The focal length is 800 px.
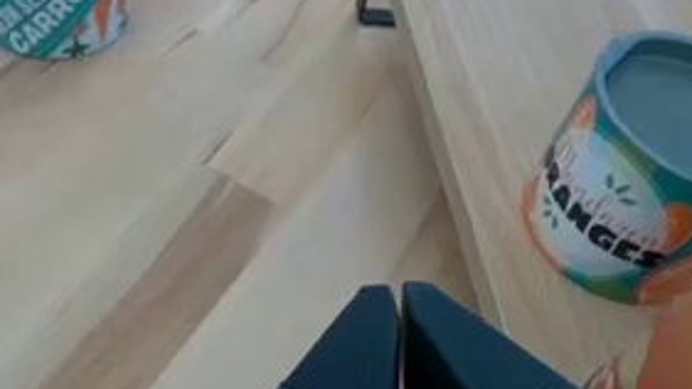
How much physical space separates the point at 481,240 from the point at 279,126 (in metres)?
0.11

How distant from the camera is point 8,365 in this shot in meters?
0.24

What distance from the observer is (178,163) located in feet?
1.00

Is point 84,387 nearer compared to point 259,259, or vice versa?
point 84,387

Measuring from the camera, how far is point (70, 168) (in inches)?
11.60

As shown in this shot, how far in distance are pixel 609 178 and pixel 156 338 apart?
0.15 meters

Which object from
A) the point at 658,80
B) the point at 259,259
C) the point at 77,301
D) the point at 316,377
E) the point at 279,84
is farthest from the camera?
the point at 279,84

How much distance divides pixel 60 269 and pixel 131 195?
0.129 feet

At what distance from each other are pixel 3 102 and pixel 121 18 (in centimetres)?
6.3

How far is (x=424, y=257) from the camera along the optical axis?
0.30 metres

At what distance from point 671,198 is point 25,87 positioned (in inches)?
9.45

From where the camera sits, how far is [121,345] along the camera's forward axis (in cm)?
25.6

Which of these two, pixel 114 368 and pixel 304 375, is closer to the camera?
pixel 304 375

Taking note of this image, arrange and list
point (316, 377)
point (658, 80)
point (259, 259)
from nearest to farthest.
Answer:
point (316, 377), point (658, 80), point (259, 259)

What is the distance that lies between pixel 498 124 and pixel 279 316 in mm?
105

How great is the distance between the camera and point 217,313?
271 mm

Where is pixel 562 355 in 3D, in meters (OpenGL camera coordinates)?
(0.064, -0.048, -0.238)

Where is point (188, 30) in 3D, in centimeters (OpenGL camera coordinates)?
(-7.1, 7.3, -35.4)

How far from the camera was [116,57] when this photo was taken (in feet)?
1.09

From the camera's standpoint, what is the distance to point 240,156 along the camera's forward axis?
316mm

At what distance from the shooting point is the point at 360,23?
381 mm

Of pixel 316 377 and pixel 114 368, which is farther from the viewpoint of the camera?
pixel 114 368

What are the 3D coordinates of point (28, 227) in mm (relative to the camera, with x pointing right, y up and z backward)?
(-111, -12, -275)
